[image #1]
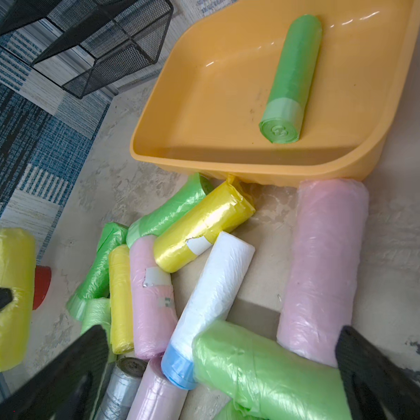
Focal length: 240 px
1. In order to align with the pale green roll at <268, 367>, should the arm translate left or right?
Right.
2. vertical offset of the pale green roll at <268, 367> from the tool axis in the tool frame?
Down: 94 millimetres.
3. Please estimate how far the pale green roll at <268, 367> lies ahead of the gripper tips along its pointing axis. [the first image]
Around 48 millimetres.
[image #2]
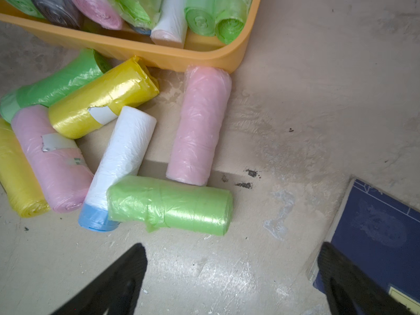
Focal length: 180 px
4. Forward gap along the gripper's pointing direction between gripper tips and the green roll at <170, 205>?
Around 93 millimetres.
